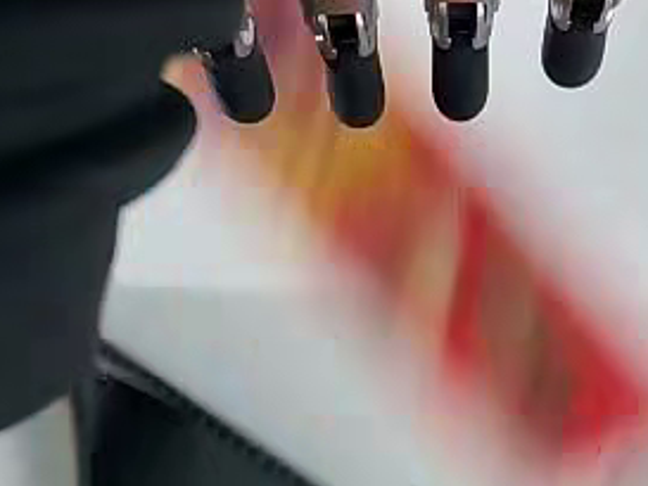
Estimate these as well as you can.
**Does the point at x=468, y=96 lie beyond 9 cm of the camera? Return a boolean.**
true

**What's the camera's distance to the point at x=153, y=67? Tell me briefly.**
I'd estimate 6.3 cm.

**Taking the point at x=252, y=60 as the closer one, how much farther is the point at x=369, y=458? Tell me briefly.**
That's about 61.9 cm.

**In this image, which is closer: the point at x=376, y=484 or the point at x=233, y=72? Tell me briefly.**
It looks like the point at x=233, y=72 is nearer.

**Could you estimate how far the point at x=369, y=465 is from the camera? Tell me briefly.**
About 78.9 cm.

